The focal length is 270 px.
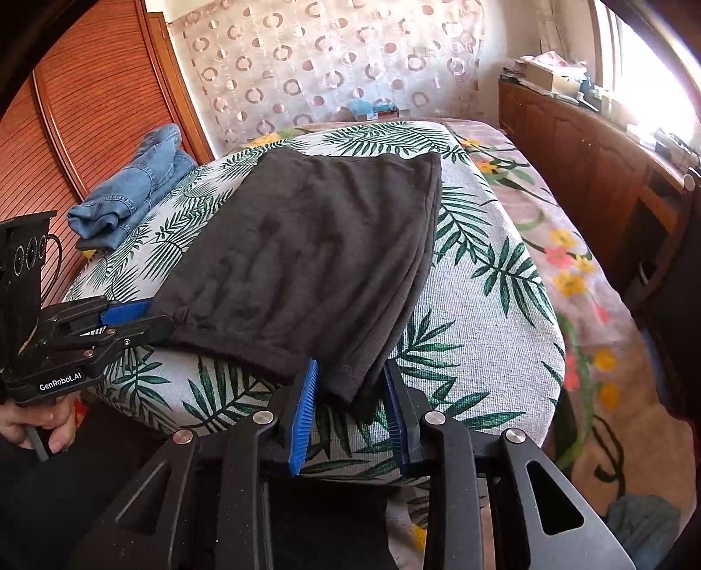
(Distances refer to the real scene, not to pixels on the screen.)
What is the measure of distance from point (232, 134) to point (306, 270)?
237.2cm

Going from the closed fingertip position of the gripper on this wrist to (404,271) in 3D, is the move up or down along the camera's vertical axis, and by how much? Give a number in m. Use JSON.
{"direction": "up", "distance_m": 0.057}

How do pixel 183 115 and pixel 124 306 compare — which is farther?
pixel 183 115

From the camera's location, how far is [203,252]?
0.705ft

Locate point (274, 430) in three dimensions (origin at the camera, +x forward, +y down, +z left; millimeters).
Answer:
(75, 38, 22)

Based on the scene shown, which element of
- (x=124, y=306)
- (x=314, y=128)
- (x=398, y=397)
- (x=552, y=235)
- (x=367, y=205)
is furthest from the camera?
(x=314, y=128)

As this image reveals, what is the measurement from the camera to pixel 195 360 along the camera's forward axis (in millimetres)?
165

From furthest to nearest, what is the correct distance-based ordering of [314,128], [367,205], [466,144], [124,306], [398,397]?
1. [314,128]
2. [466,144]
3. [367,205]
4. [124,306]
5. [398,397]

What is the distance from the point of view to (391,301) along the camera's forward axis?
15.2 cm

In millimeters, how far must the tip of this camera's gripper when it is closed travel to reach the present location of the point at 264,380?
53

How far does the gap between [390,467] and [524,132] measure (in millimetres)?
1962

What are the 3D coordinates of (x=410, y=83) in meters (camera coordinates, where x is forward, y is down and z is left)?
(1.447, -1.565, -0.438)

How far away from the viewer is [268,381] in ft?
0.487

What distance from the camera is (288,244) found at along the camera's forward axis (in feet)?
0.683

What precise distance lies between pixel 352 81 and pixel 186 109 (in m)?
1.352

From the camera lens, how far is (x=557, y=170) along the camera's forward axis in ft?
3.382

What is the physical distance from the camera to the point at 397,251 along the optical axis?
0.589 ft

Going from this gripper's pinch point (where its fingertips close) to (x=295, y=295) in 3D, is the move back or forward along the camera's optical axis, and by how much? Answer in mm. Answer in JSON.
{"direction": "forward", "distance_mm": 46}

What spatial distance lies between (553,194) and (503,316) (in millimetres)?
1567

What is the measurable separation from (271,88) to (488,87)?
1.603 m

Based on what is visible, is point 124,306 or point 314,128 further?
point 314,128

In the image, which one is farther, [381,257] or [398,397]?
[381,257]

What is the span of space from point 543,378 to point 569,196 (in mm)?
1477

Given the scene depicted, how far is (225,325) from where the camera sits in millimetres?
166

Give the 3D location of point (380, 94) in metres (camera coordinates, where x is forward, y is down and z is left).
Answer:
(1.555, -1.522, -0.226)

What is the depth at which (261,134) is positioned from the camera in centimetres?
185.2

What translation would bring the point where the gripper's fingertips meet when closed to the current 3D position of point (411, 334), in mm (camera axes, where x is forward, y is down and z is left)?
(18, -20, -33)
